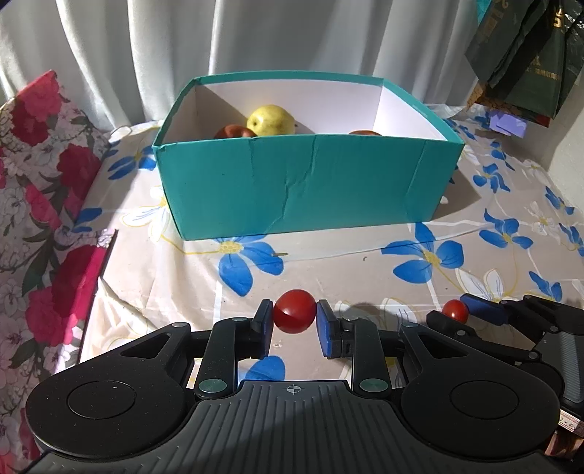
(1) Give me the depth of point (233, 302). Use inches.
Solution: Roughly 8.8 inches
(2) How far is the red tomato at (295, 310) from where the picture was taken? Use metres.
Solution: Roughly 0.136 metres
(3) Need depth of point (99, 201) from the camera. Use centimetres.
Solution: Roughly 30.1 centimetres
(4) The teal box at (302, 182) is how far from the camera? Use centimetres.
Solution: Roughly 22.7 centimetres
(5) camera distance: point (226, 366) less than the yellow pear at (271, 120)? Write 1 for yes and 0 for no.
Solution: 1
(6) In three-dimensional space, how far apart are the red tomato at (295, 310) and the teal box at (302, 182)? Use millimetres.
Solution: Roughly 125 millimetres
